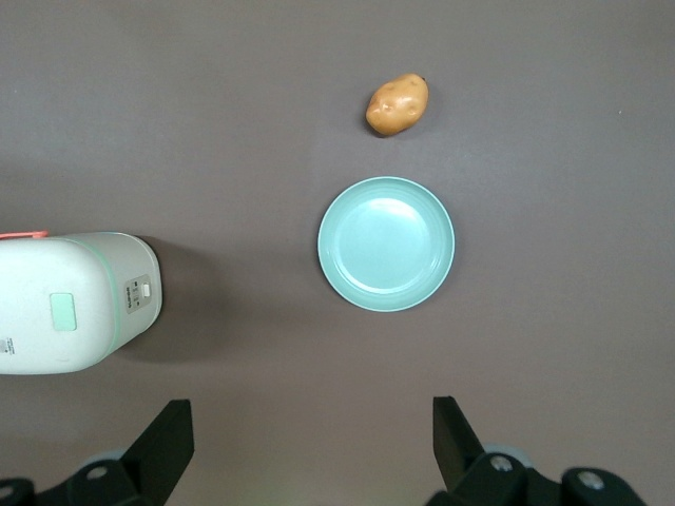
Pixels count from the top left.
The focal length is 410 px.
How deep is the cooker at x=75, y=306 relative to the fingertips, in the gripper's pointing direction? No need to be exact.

about 30 cm

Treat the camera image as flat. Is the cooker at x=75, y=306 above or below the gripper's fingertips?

above

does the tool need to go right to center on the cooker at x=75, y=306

no

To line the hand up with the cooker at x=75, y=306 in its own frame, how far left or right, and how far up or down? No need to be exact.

left: 29 cm, down: 4 cm

